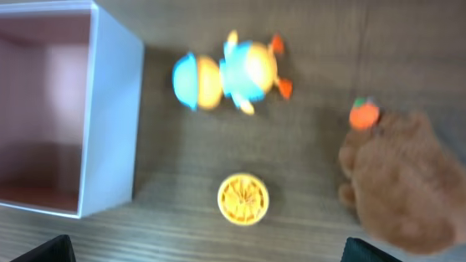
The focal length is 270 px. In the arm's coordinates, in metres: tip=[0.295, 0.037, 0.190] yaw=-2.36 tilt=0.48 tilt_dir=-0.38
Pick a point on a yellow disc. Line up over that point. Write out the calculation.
Yellow disc: at (243, 192)
Where the gripper would land: (247, 187)
Gap right in the picture: about -0.004 m
Gap up in the picture: about -0.006 m
Picture right, in the arm's axes = (cos(yaw), sin(yaw)) = (cos(-2.36), sin(-2.36)) = (-0.710, -0.704)
Picture up, in the arm's axes = (-sin(yaw), cos(yaw)) = (0.704, -0.710)
Move = gap right * picture right + gap up * picture up = -0.004 * (-0.710, -0.704) + (-0.006) * (0.704, -0.710) = (-0.001, 0.007) m
Goal = tip + move = (0.295, 0.037) + (-0.001, 0.007) = (0.294, 0.044) m
Length of the move = sqrt((-0.001)^2 + 0.007^2) = 0.007 m
Lined up before the move (within 0.02 m)? 0.007 < 0.02, so yes
